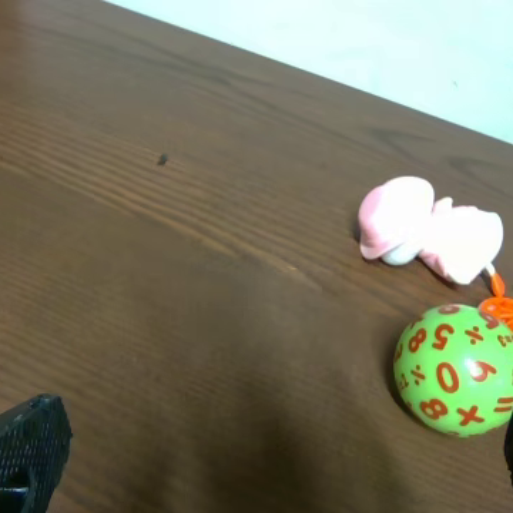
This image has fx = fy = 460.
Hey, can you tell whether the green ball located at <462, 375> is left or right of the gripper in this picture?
right
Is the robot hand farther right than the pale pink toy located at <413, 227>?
no
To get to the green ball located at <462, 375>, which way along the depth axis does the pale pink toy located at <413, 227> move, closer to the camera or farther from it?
closer
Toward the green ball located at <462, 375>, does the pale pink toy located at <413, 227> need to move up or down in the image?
down
